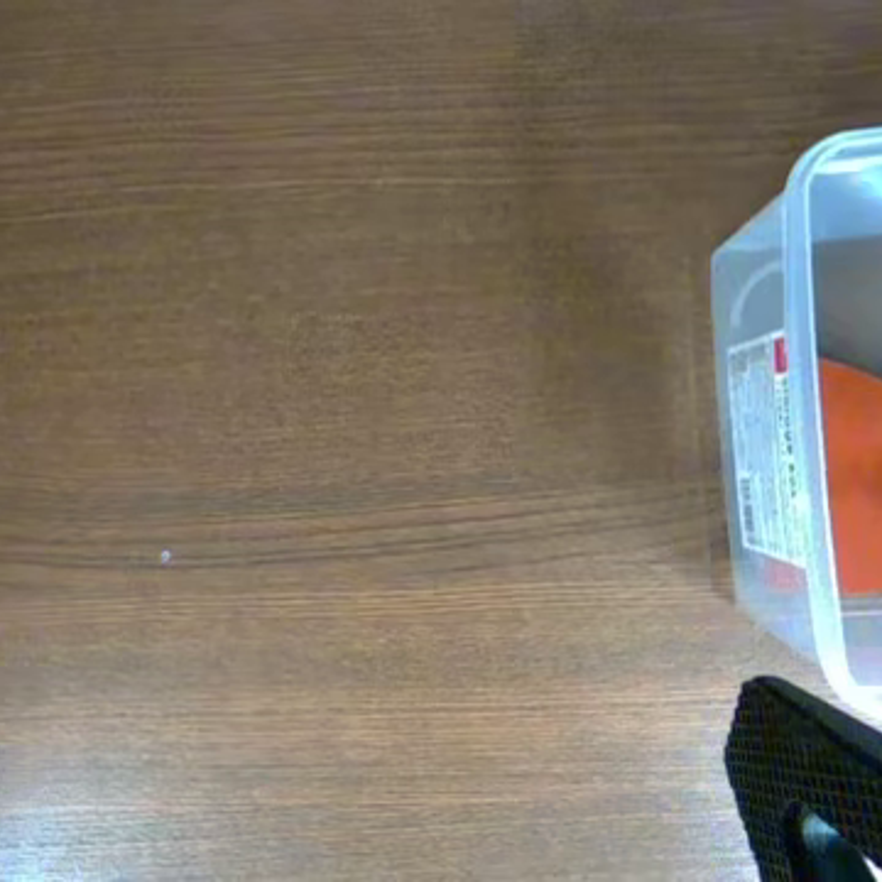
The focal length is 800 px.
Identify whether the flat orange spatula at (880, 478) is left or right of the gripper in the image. Pretty sure it's right.
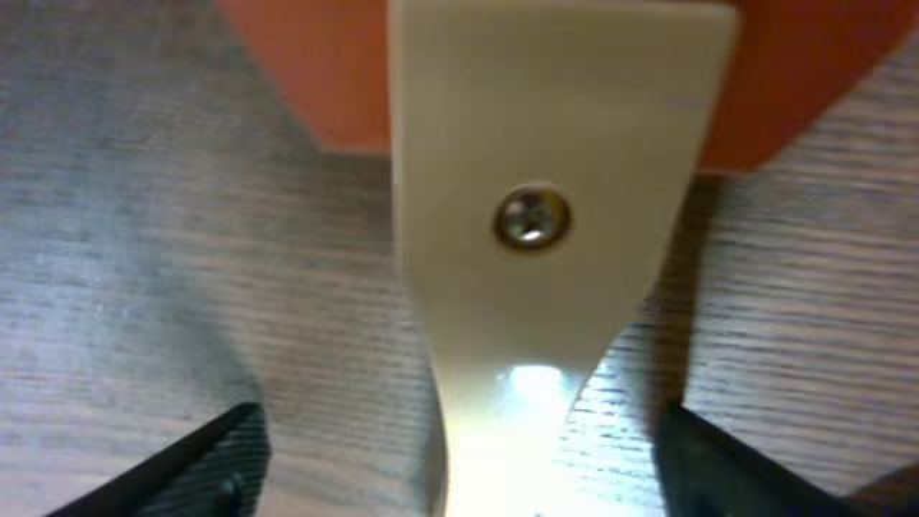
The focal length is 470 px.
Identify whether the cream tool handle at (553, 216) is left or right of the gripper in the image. Pretty sure it's right.
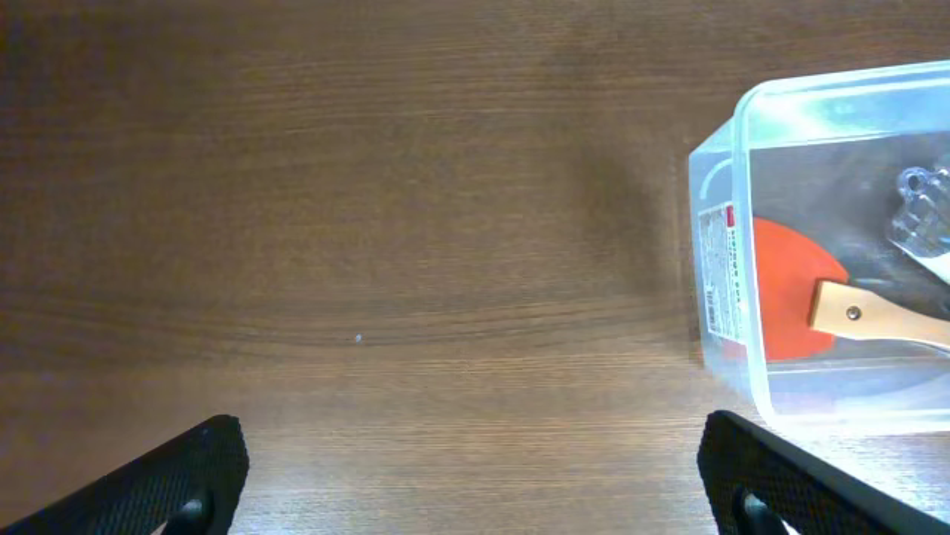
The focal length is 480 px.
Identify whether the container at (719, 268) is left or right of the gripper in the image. Pretty sure it's right.
